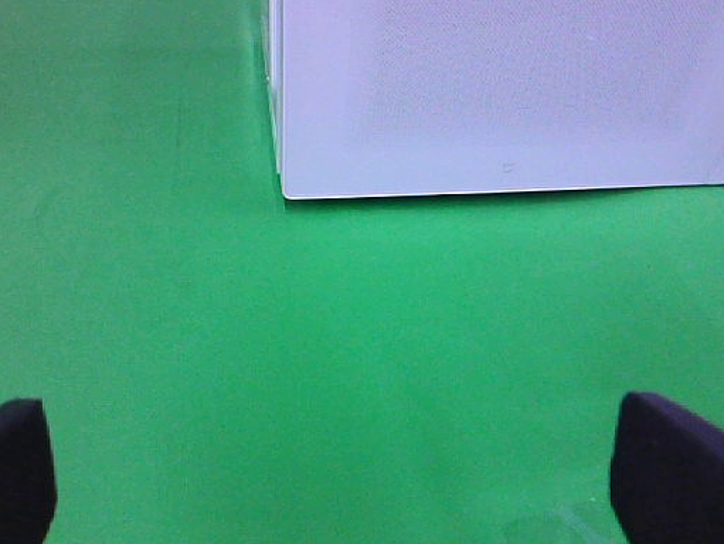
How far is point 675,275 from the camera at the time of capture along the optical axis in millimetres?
507

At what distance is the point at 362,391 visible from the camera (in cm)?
42.8

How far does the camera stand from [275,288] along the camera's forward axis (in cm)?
47.7

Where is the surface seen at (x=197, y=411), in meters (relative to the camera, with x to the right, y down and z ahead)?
(-0.097, 0.083, 0.412)

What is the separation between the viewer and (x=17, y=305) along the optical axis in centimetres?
45.5

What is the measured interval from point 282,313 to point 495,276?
15.2cm

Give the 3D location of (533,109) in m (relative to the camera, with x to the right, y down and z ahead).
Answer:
(0.117, -0.111, 0.484)

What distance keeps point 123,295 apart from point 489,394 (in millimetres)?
247

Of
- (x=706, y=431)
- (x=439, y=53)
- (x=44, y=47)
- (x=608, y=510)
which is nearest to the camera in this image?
(x=706, y=431)

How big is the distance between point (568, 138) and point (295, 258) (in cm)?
21.4

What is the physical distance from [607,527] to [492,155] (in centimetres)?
25.7

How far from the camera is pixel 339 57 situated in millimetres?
430

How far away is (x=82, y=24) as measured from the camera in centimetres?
68.3

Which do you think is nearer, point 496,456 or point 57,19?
point 496,456

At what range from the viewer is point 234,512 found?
0.375 m

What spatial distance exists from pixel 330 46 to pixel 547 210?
0.222 m

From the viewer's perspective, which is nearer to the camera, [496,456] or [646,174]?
[496,456]

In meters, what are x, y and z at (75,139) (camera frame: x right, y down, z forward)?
(-0.235, -0.109, 0.568)

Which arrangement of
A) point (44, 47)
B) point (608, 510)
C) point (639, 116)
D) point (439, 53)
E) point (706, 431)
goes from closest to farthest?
point (706, 431), point (608, 510), point (439, 53), point (639, 116), point (44, 47)

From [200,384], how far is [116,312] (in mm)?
82

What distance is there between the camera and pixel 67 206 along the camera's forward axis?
517mm

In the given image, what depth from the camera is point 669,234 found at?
53.3 cm
